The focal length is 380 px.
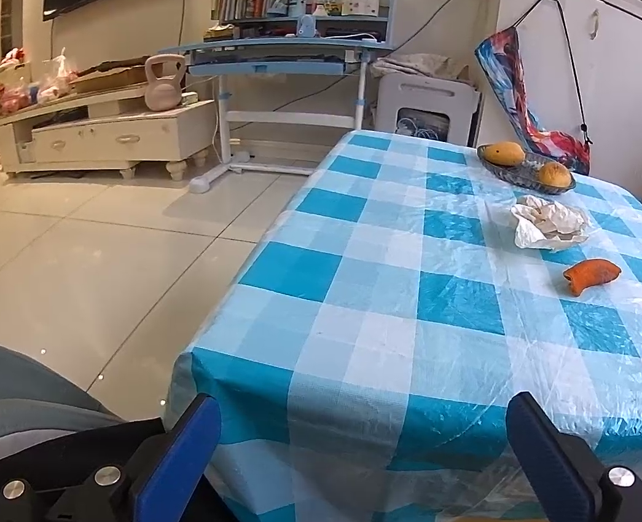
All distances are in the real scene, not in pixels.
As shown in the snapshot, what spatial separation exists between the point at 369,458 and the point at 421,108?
51.65 inches

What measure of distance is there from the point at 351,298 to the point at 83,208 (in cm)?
153.7

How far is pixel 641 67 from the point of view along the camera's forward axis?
880 millimetres

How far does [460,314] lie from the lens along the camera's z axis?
0.21 m

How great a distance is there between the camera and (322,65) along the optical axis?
1066 mm

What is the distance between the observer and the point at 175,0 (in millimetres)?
1418

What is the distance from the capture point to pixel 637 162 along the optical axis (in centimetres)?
106.8

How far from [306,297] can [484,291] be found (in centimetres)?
11.8

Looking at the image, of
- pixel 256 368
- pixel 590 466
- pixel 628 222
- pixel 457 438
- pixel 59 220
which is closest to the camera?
pixel 590 466

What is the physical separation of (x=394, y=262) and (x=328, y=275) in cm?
5.0

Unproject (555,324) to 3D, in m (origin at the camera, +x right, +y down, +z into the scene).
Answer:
(0.150, 0.039, 0.207)

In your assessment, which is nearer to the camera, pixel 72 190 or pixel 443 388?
pixel 443 388

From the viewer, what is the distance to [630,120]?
100.4 cm

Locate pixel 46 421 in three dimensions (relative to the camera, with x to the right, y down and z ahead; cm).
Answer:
(-22.8, 12.1, 22.8)

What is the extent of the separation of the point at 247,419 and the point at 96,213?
4.737 feet

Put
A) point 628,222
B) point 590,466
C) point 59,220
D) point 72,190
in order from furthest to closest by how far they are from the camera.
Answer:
point 72,190 → point 59,220 → point 628,222 → point 590,466

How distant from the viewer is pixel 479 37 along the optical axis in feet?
4.02

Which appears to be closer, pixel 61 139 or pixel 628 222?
pixel 628 222

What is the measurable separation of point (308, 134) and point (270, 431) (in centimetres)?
160.1

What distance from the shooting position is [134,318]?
2.723ft

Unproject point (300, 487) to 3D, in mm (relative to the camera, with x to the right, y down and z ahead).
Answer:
(-15, 136, 201)

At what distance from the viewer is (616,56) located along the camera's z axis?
2.971 ft
